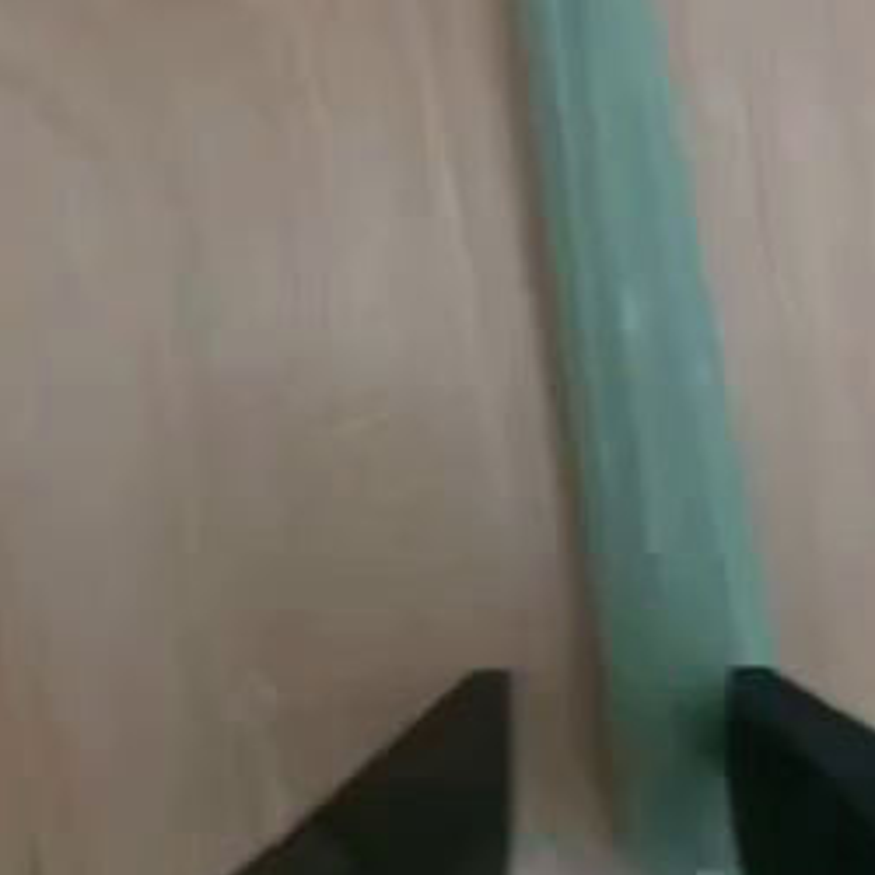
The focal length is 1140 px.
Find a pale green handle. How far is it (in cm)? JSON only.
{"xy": [673, 799], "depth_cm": 11.6}
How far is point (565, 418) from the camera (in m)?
0.115
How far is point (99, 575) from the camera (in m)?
0.106
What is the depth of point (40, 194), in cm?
10.4
